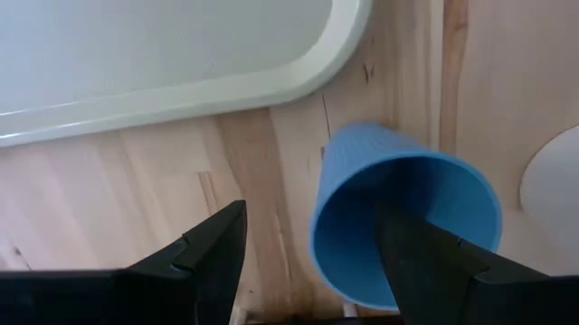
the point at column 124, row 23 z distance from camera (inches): 7.7
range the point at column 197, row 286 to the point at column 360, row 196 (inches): 7.2
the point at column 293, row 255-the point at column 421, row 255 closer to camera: point at column 421, row 255
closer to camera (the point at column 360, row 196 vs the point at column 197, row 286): point at column 197, row 286
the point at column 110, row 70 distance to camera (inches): 8.2
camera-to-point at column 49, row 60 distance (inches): 8.2
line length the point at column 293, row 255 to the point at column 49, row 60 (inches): 9.5
